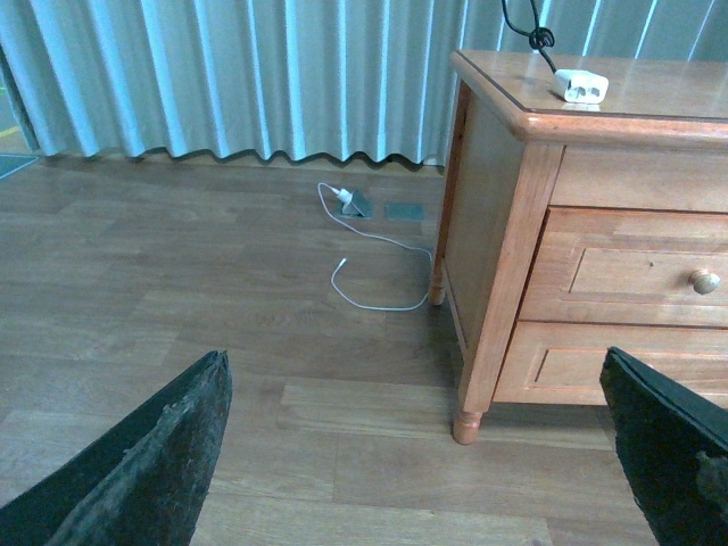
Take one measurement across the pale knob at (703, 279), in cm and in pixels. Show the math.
True size ~ 2.9 cm
Endpoints: (695, 271), (714, 291)
Size in pixels = sqrt((714 - 695)**2 + (291 - 271)**2) = 28 px
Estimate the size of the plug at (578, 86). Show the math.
True size ~ 5.2 cm
Endpoints: (553, 83), (606, 90)
Size in pixels = sqrt((606 - 553)**2 + (90 - 83)**2) = 53 px
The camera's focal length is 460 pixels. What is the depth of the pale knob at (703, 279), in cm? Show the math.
Distance from the camera = focal length * true size / size in pixels = 460 * 2.9 / 28 = 47.6 cm
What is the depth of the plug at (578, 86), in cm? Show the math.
Distance from the camera = focal length * true size / size in pixels = 460 * 5.2 / 53 = 45.1 cm
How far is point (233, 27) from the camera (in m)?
1.42
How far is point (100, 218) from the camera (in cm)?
129.1
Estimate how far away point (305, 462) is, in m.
0.68
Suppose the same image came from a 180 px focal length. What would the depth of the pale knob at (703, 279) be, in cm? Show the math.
Distance from the camera = focal length * true size / size in pixels = 180 * 2.9 / 28 = 18.6 cm
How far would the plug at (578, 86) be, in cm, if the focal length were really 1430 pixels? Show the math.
Distance from the camera = focal length * true size / size in pixels = 1430 * 5.2 / 53 = 140.3 cm
